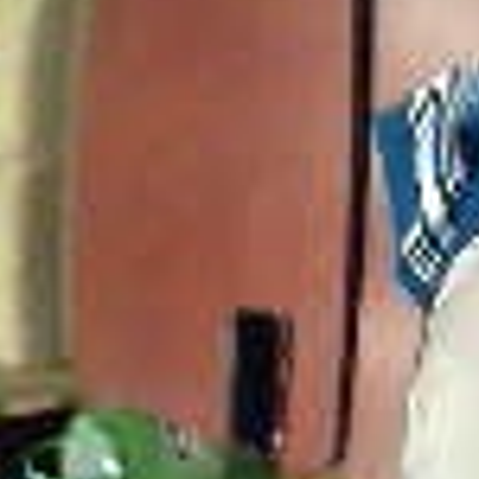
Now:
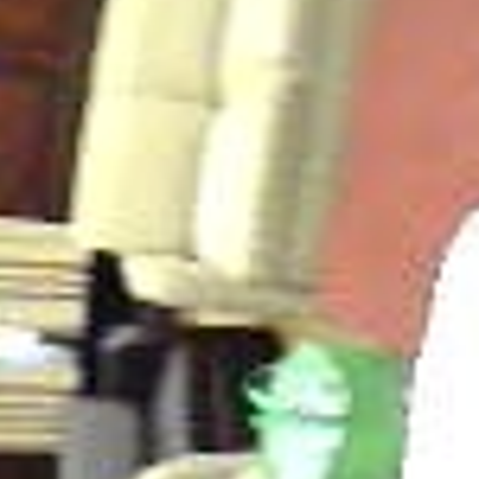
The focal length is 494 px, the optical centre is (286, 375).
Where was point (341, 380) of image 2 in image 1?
[110, 441]
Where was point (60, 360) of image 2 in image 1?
out of view
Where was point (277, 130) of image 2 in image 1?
[27, 220]
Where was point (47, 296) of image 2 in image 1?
out of view
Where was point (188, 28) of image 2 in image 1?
out of view
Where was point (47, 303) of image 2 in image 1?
out of view
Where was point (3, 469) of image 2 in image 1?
out of view
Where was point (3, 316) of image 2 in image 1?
out of view
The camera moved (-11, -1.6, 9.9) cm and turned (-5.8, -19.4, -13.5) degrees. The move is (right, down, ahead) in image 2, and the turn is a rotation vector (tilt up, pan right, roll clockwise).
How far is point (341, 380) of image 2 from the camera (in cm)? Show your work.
Match in image 1: (110, 441)
Lens distortion: too large to triangulate
Depth by eye ≈ 81.1 cm
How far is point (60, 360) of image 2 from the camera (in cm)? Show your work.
Match in image 1: out of view, so can't triangulate
Depth by eye ≈ 319.3 cm
